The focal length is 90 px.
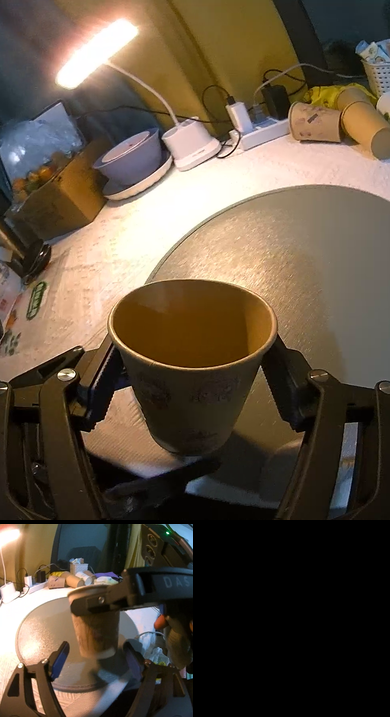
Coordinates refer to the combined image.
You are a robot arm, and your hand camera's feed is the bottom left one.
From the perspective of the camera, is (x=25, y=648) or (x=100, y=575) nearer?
(x=25, y=648)

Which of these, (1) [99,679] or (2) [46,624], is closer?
(1) [99,679]

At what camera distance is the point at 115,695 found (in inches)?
3.99

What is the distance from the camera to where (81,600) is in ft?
0.297

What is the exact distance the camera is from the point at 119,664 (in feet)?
0.478

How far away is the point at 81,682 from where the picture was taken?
0.368 feet

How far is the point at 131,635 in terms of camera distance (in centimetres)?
21.0

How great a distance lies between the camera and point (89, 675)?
0.404 feet

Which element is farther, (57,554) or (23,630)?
(57,554)

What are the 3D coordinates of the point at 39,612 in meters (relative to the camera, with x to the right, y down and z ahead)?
(-0.170, -0.024, 0.233)

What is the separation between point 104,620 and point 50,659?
0.069 meters

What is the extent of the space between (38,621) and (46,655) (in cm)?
10.9

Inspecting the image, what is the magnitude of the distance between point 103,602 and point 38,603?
12.07 inches

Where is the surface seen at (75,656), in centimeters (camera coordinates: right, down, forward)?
(-3.7, 6.3, 14.8)

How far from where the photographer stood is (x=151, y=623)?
0.280m

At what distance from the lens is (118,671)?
0.135m

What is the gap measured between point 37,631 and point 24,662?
0.081 meters
